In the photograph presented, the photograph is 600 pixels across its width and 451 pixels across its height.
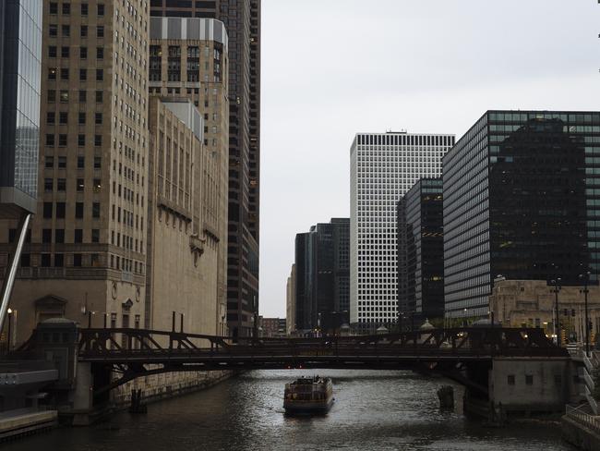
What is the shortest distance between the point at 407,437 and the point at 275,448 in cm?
1336

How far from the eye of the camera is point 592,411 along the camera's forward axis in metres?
74.2

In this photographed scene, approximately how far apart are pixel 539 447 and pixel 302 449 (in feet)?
62.5

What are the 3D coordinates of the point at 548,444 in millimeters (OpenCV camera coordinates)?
(20315, 17827, 71312)

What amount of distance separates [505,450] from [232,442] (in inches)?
907

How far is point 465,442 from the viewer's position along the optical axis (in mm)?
75062

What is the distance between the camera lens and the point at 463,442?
75.1 meters

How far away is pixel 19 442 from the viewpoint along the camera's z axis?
7212cm

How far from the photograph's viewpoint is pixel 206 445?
7294 centimetres

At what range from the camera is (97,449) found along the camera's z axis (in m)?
69.4

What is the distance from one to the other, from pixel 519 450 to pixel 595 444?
1006 centimetres

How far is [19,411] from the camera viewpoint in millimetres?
78125

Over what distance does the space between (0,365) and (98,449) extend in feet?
49.4

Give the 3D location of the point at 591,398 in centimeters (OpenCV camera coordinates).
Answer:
(2495, 1483, 7481)

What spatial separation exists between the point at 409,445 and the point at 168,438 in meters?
21.1

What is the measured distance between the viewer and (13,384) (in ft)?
242

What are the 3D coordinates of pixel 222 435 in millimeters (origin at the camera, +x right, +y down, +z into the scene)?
(-7022, 19133, 79562)

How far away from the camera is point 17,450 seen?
67.6 m
